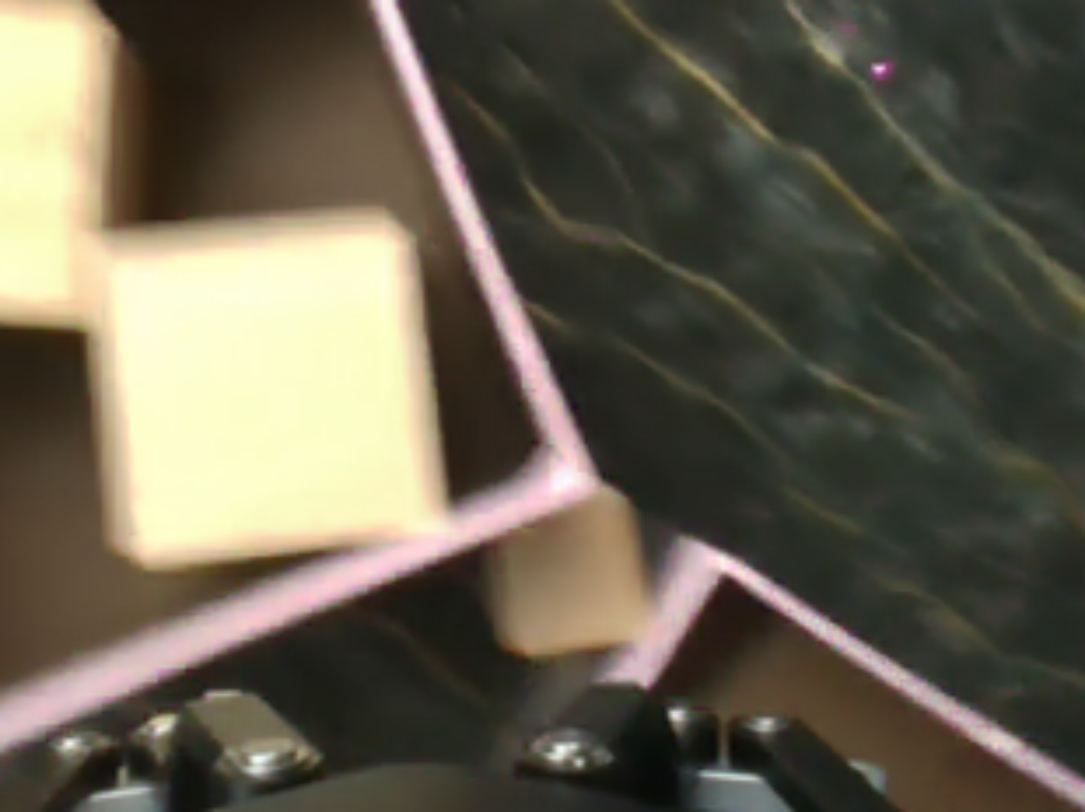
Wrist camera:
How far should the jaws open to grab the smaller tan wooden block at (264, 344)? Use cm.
6.2 cm
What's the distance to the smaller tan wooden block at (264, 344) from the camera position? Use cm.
30.2 cm
